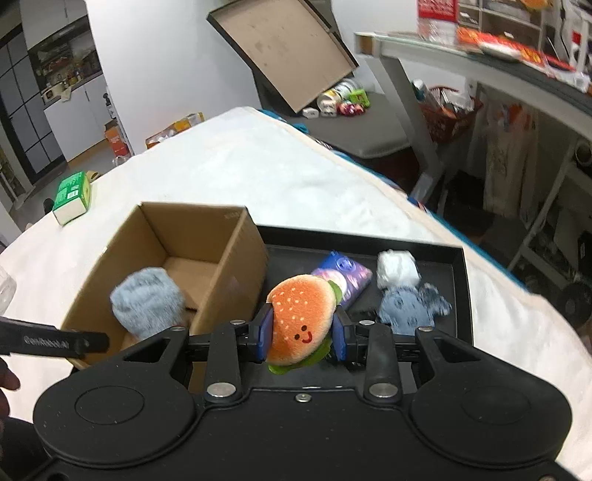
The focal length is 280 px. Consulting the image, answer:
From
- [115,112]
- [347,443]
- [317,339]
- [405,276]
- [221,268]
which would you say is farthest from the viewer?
[115,112]

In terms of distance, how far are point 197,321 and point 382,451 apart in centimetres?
17.0

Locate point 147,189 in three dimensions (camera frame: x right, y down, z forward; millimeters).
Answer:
(-326, -114, 505)

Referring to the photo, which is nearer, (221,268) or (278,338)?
(278,338)

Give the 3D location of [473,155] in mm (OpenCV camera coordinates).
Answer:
(507, -266, 682)

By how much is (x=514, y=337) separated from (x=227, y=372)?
11.45 inches

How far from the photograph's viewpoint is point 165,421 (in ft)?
0.141

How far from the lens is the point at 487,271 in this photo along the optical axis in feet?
0.903

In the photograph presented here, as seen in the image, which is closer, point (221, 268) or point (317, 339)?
point (317, 339)

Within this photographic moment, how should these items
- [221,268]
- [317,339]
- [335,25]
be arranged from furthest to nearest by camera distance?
[335,25], [221,268], [317,339]

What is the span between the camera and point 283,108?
2.284ft

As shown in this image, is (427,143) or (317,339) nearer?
(317,339)

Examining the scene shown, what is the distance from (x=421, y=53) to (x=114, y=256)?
0.436 metres

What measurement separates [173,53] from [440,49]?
148.9cm

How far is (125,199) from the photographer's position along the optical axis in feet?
1.634

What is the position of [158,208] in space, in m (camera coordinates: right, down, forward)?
(-0.160, -0.040, 0.276)

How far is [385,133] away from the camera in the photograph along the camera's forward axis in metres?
0.592

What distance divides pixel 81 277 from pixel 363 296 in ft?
1.460

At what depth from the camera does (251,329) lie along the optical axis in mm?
104

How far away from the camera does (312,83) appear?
0.717 m

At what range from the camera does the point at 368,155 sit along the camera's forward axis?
0.514 metres

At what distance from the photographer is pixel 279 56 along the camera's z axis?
25.80 inches

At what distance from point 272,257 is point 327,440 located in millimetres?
296
